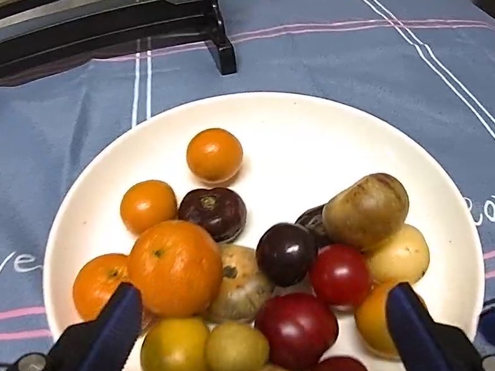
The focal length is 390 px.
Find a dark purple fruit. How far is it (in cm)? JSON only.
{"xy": [218, 211], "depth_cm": 22.9}
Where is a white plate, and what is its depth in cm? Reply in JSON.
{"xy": [310, 148], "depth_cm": 28.7}
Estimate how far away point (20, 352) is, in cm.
18.5
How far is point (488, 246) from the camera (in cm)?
23.5
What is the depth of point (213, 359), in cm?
15.1
